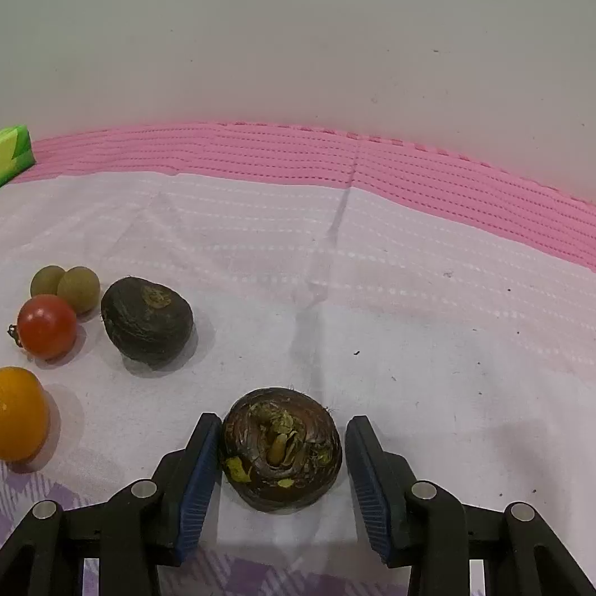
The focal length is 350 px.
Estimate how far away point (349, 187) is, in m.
0.248
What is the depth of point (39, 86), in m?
0.323
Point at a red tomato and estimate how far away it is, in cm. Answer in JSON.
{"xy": [44, 330], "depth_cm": 12.9}
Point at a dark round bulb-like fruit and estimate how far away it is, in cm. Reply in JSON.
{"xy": [281, 449], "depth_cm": 9.8}
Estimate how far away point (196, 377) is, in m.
0.141
